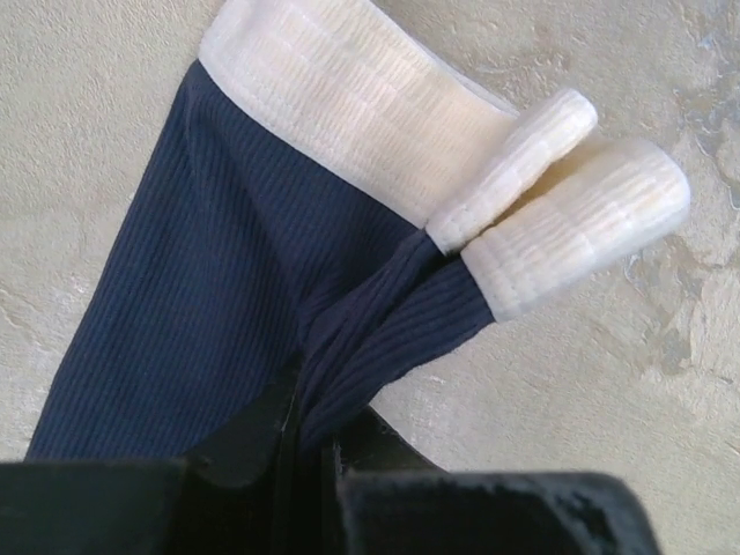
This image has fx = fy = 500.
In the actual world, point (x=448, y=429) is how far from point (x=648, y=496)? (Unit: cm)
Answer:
approx. 7.8 cm
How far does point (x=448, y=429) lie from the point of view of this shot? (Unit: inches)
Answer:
approx. 6.4 in
